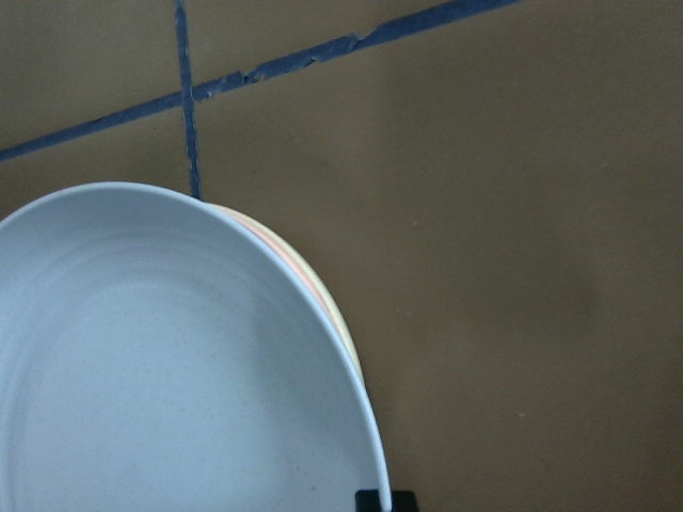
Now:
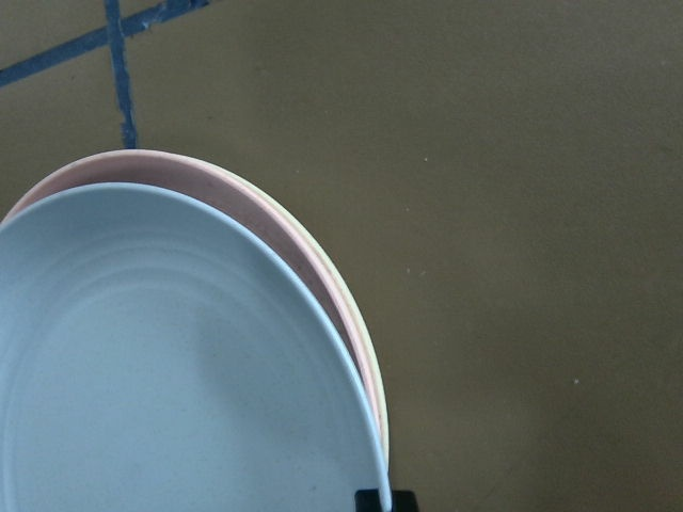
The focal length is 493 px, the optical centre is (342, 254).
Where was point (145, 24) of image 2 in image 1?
[209, 92]
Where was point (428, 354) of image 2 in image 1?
[408, 378]
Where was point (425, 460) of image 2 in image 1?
[401, 461]
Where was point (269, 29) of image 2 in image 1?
[302, 106]
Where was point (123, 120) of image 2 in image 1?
[190, 166]
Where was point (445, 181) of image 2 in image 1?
[429, 242]
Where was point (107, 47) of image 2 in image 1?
[181, 107]
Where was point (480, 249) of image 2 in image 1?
[453, 299]
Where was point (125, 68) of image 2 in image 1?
[193, 126]
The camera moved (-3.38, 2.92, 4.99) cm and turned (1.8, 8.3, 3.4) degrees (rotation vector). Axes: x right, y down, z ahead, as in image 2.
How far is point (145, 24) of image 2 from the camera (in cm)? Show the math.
In image 1: (209, 92)
Lens distortion: small
Corrected for the turn = (209, 92) rotated by (-1.8, -8.3, -3.4) degrees = (121, 112)
Parallax in y = 112 - 24 = 88 px
Pixels from centre = 112 - 254 = -142 px
Depth = (focal length * move down - pixels from centre * move ahead) / parallax = (493 * 2.92 - (-142) * 4.99) / 88 = (1439.56 - (-708.58)) / 88 = 2148.14 / 88 = 24.4 cm
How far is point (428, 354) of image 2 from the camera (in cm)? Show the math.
In image 1: (408, 378)
Lens distortion: small
Corrected for the turn = (408, 378) rotated by (-1.8, -8.3, -3.4) degrees = (344, 391)
Parallax in x = 344 - 428 = -84 px
Pixels from centre = 344 - 342 = 2 px
Depth = (focal length * move right - pixels from centre * move ahead) / parallax = (493 * (-3.38) - 2 * 4.99) / (-84) = (-1666.34 - 9.98) / (-84) = -1676.32 / (-84) = 20.0 cm
